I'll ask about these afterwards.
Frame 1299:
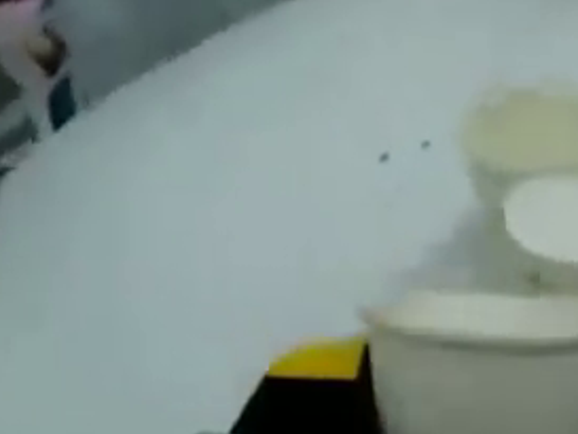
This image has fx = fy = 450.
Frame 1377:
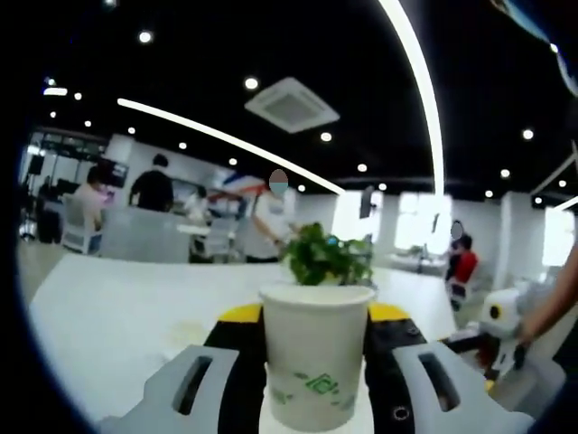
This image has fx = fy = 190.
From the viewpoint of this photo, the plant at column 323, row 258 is 66.6 cm away.
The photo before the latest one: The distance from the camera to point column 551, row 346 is 6.7 cm.
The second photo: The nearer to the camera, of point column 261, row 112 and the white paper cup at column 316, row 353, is the white paper cup at column 316, row 353.
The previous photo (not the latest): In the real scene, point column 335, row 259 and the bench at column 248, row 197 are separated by 11.6 cm, point to point.
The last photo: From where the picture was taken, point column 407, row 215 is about 496.9 cm away.
